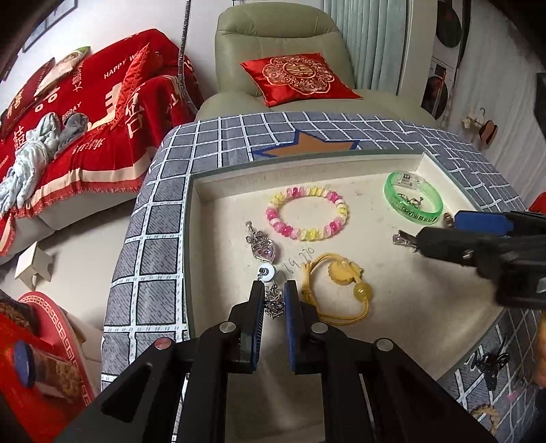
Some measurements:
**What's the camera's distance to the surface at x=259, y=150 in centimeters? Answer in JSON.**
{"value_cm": 26.1}

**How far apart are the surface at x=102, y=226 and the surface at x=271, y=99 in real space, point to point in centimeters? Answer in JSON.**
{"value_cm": 109.5}

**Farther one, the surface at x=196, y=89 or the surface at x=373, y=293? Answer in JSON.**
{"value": "surface at x=196, y=89"}

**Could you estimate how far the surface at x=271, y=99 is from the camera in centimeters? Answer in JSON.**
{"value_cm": 69.2}

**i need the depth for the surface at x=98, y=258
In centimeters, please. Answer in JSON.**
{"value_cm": 78.3}

